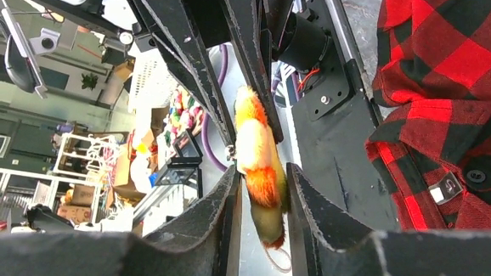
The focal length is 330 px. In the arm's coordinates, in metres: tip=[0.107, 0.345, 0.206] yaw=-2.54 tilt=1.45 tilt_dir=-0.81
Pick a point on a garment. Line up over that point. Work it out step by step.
Garment: at (461, 21)
Spot straight below the gripper: (456, 221)
Error right in the picture ≈ 0.053 m
Error up in the picture ≈ 0.155 m
Picture right, in the arm's axes = (cos(yaw), sin(yaw)) = (cos(-2.54), sin(-2.54)) = (-0.824, -0.566)
Picture up, in the arm's axes = (-sin(yaw), cos(yaw)) = (0.566, -0.824)
Move = error right × picture right + error up × picture up = 0.053 × (-0.824, -0.566) + 0.155 × (0.566, -0.824) = (0.044, -0.158) m
Goal = tip + move = (0.107, 0.345) + (0.044, -0.158) = (0.151, 0.187) m
Length of the move = √(0.044² + (-0.158)²) = 0.164 m
Lined up before the move (within 0.02 m)? 0.164 ≥ 0.02, so no
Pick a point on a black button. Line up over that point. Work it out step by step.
Black button: at (476, 176)
Spot straight below the gripper: (456, 221)
Error right in the picture ≈ 0.025 m
Error up in the picture ≈ 0.026 m
Picture right, in the arm's axes = (cos(yaw), sin(yaw)) = (cos(-2.54), sin(-2.54)) = (-0.824, -0.566)
Picture up, in the arm's axes = (-sin(yaw), cos(yaw)) = (0.566, -0.824)
Move = error right × picture right + error up × picture up = 0.025 × (-0.824, -0.566) + 0.026 × (0.566, -0.824) = (-0.006, -0.036) m
Goal = tip + move = (0.107, 0.345) + (-0.006, -0.036) = (0.101, 0.309) m
Length of the move = √((-0.006)² + (-0.036)²) = 0.036 m
Lined up before the move (within 0.02 m)? 0.036 ≥ 0.02, so no
